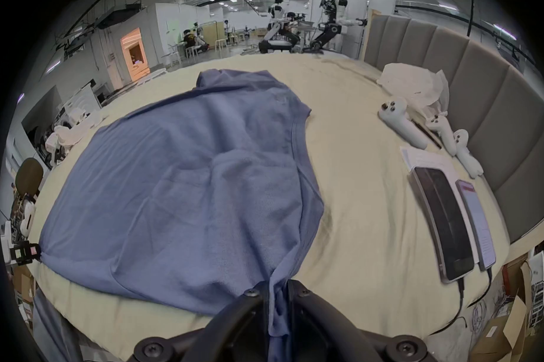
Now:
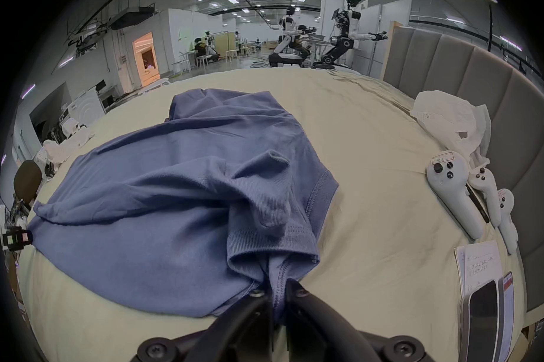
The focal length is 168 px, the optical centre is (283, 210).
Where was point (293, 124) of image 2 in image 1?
[285, 87]
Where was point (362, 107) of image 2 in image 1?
[336, 79]
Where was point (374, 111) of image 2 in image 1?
[345, 81]
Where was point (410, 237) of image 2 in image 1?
[361, 136]
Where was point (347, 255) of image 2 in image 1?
[319, 138]
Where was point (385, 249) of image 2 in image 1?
[343, 138]
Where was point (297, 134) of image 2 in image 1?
[287, 91]
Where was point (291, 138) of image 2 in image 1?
[284, 93]
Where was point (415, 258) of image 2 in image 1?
[365, 145]
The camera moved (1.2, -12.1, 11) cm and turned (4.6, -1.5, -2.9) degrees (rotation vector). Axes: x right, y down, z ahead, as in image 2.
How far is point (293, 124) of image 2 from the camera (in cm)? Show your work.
Same point in image 1: (285, 87)
Lens distortion: too large to triangulate
Depth: about 20.8 cm
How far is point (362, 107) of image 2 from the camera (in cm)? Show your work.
Same point in image 1: (336, 79)
Lens distortion: too large to triangulate
Depth: about 29.1 cm
